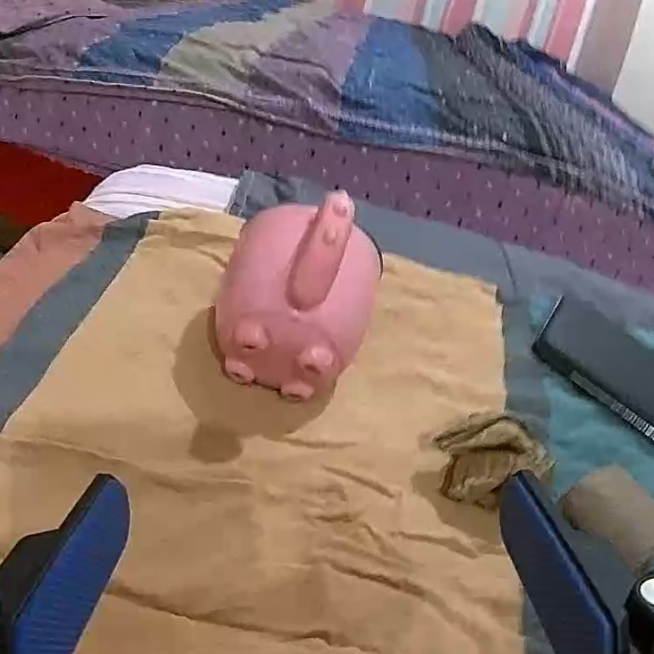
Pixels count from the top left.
From the camera's view, which way should the dark phone not be slid if it is meant to get closer to the pink plush toy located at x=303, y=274 sideways: left or right?
(A) right (B) left

A

Suppose the dark phone moved straight down the image without any sideways drift. Would it end up in the left half of the frame?
(A) yes (B) no

B

